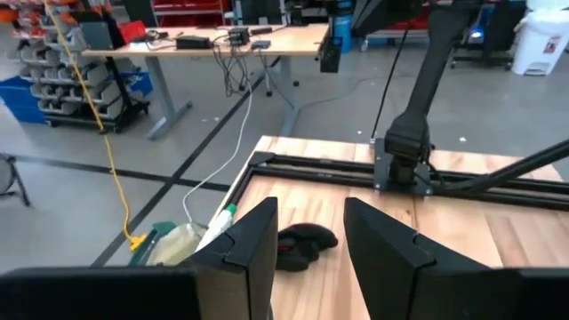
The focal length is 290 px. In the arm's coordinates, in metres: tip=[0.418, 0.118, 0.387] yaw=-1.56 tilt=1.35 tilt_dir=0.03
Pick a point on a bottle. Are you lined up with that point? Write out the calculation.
Bottle: pixel (220, 223)
Spot straight below the gripper: below the picture
Offset right in the picture: about -0.120 m
Offset up in the picture: about 0.210 m
Picture right, in the arm's axes = (cos(yaw), sin(yaw)) = (cos(-1.56), sin(-1.56)) = (0.011, -1.000)
Picture up, in the arm's axes = (-sin(yaw), cos(yaw)) = (1.000, 0.011)
Move = offset right * picture right + offset up * picture up = -0.120 * (0.011, -1.000) + 0.210 * (1.000, 0.011) = (0.209, 0.122) m
New position = tip + move = (0.418, 0.118) + (0.209, 0.122) = (0.627, 0.240) m
Length of the move = sqrt(0.209^2 + 0.122^2) = 0.242 m
Lined up (within 0.02 m)? 0.242 >= 0.02, so no
